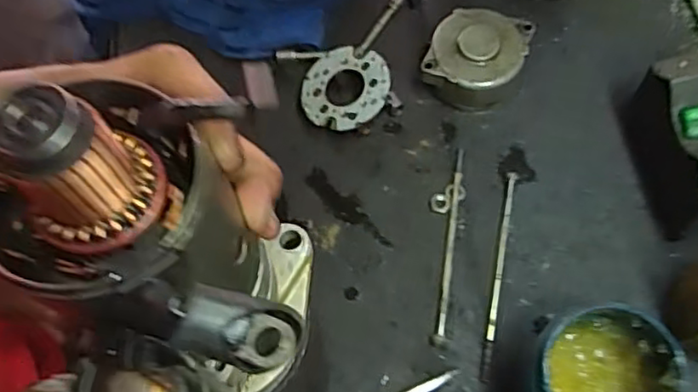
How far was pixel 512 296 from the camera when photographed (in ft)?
1.571

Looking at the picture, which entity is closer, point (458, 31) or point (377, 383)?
point (377, 383)

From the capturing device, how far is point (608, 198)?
50.8cm

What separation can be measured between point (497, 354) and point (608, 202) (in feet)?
0.518

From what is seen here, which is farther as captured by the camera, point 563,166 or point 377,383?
point 563,166

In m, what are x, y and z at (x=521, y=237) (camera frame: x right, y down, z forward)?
(0.140, 0.034, 0.500)

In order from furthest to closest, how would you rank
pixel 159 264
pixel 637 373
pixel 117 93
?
pixel 637 373 → pixel 117 93 → pixel 159 264

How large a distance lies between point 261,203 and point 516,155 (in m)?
0.314

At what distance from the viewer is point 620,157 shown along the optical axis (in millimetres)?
528

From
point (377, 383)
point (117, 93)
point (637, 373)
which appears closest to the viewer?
point (117, 93)

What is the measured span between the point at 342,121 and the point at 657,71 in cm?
24.4

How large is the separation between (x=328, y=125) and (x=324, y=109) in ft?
0.049

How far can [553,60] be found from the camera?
1.887 feet

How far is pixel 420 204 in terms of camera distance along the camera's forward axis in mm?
518

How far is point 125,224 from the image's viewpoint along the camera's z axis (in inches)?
8.56

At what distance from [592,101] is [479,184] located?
0.133 meters

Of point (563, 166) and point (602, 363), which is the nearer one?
point (602, 363)

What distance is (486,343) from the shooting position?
1.532 ft

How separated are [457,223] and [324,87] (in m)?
0.162

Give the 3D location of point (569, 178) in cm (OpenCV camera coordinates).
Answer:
(18.5, -1.3, 52.1)

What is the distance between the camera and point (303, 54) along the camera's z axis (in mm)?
591

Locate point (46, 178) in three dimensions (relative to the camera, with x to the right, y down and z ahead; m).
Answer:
(-0.086, -0.004, 0.192)

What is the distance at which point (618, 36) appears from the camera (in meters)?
0.576
